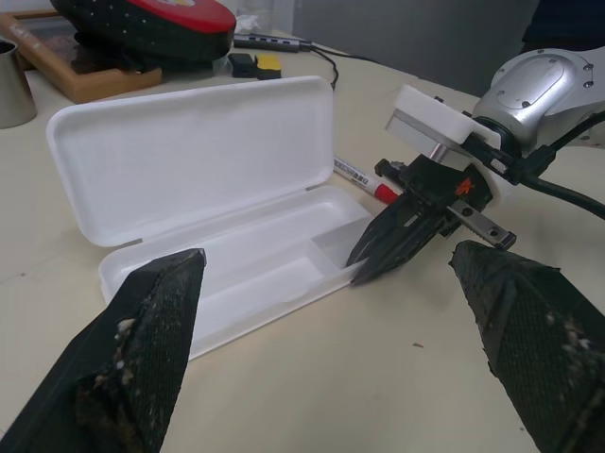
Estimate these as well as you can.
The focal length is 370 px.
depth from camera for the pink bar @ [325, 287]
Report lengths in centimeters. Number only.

Pink bar not found.

